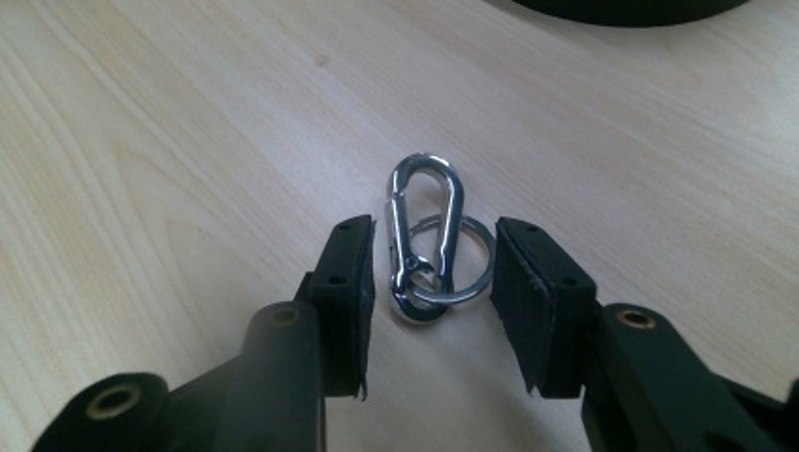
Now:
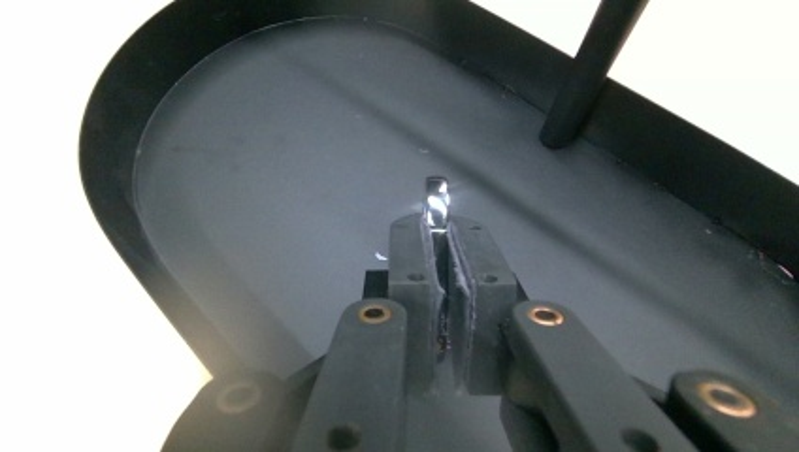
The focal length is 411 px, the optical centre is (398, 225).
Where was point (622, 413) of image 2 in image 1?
on the gripper
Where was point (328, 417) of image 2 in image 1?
on the gripper
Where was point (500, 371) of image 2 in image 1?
on the gripper
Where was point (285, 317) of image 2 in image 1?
out of view
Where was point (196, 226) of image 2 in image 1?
out of view
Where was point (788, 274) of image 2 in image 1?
out of view
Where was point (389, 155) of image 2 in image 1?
out of view
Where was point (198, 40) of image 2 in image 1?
out of view
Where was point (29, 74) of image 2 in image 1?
out of view
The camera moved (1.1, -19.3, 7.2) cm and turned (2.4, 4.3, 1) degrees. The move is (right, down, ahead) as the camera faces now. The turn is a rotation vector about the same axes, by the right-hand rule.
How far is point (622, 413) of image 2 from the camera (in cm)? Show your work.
Match in image 1: it moves with the camera, so can't triangulate
Depth: about 4.9 cm
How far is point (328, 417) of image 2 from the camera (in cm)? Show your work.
Match in image 1: it moves with the camera, so can't triangulate
Depth: about 4.9 cm
